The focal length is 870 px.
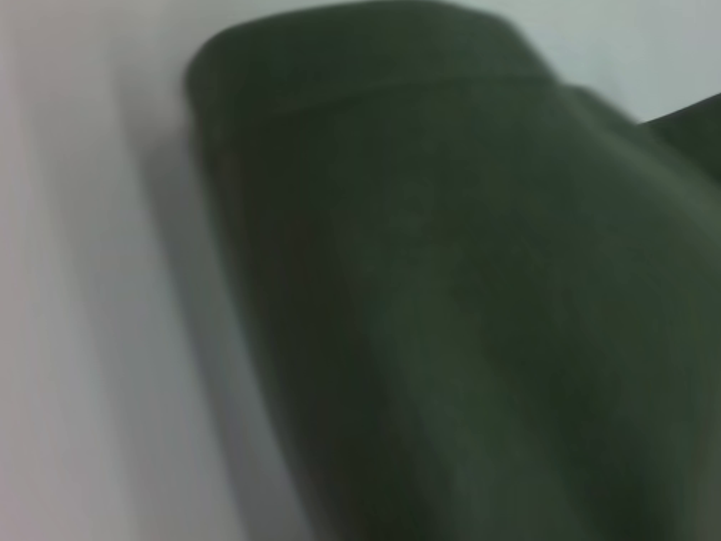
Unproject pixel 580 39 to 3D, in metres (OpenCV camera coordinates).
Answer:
(0.096, -0.102, 0.386)

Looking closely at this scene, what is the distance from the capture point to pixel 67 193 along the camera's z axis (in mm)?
164

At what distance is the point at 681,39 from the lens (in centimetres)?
50.6

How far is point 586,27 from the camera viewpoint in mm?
395

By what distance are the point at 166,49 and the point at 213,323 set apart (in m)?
0.062

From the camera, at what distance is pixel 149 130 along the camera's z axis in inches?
7.20

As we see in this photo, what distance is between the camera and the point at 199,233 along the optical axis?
0.186 metres

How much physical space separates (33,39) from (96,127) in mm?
20

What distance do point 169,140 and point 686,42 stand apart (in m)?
0.413

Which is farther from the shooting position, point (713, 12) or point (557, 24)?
point (713, 12)

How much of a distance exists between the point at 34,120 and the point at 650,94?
1.139 ft

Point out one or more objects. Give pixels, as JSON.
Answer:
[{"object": "shirt", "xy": [506, 337]}]

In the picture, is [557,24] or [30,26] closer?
[30,26]

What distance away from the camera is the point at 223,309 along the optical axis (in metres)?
0.186

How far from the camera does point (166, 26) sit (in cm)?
19.5

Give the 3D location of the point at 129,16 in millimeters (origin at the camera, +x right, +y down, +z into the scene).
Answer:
(-49, -54, 187)

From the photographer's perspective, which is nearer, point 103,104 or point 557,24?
point 103,104

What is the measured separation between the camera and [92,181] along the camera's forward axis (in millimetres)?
169
